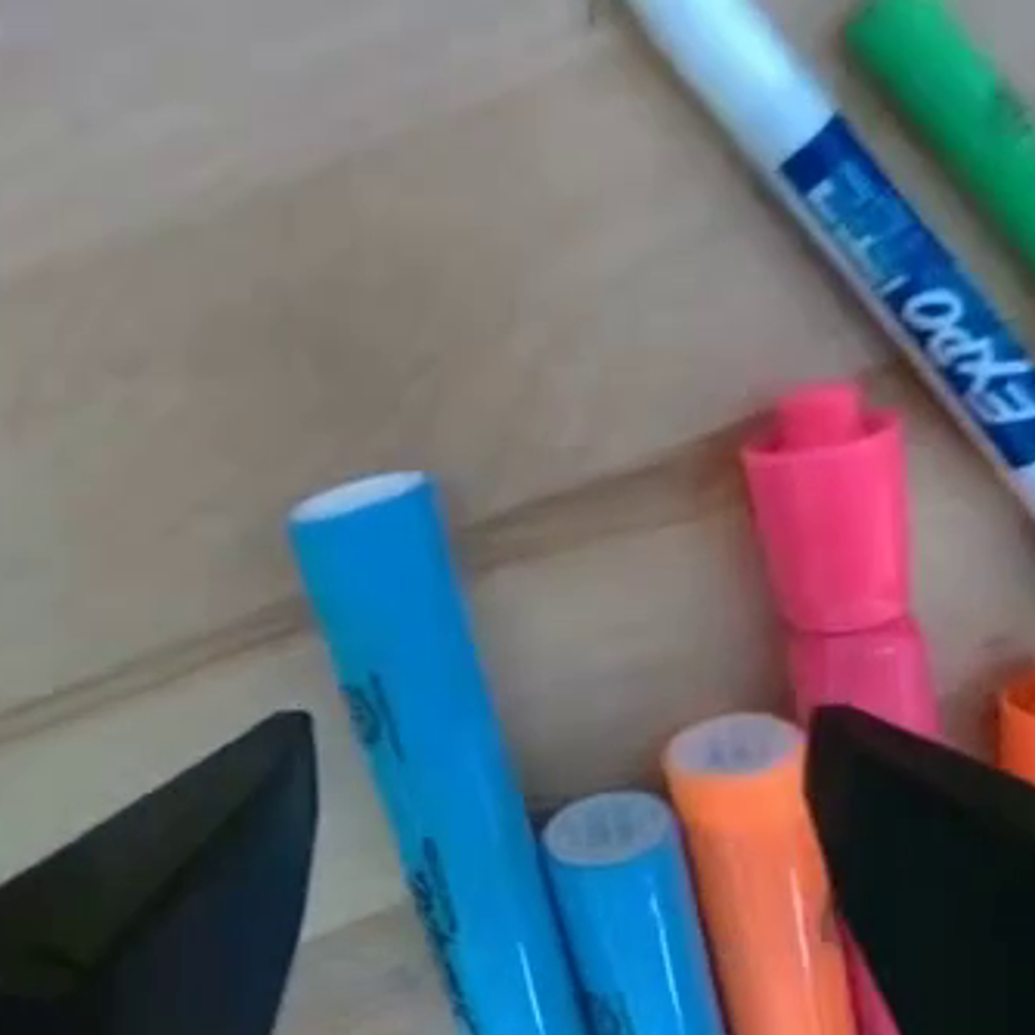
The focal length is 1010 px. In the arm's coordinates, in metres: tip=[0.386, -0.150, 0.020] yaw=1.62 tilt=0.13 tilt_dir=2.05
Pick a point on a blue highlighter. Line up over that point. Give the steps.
Blue highlighter: pixel (618, 869)
Where the gripper would land: (515, 664)
Offset right in the picture: about 0.011 m
Offset up in the picture: about -0.022 m
Picture right, in the arm's axes = (cos(yaw), sin(yaw)) = (cos(1.62), sin(1.62)) = (-0.049, 0.999)
Picture up, in the arm's axes = (-sin(yaw), cos(yaw)) = (-0.999, -0.049)
Move = offset right * picture right + offset up * picture up = 0.011 * (-0.049, 0.999) + (-0.022) * (-0.999, -0.049) = (0.021, 0.012) m
Goal = tip + move = (0.386, -0.150) + (0.021, 0.012) = (0.407, -0.138) m
Distance to move = sqrt(0.021^2 + 0.012^2) = 0.024 m
Lined up to begin with (within 0.02 m)? 0.024 >= 0.02, so no
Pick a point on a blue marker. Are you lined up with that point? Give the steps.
Blue marker: pixel (729, 51)
Where the gripper would land: (515, 664)
Offset right in the picture: about 0.024 m
Offset up in the picture: about 0.072 m
Picture right, in the arm's axes = (cos(yaw), sin(yaw)) = (cos(1.62), sin(1.62)) = (-0.049, 0.999)
Picture up, in the arm's axes = (-sin(yaw), cos(yaw)) = (-0.999, -0.049)
Move = offset right * picture right + offset up * picture up = 0.024 * (-0.049, 0.999) + 0.072 * (-0.999, -0.049) = (-0.073, 0.020) m
Goal = tip + move = (0.386, -0.150) + (-0.073, 0.020) = (0.313, -0.130) m
Distance to move = sqrt((-0.073)^2 + 0.020^2) = 0.076 m
Lined up (within 0.02 m)? 0.076 >= 0.02, so no
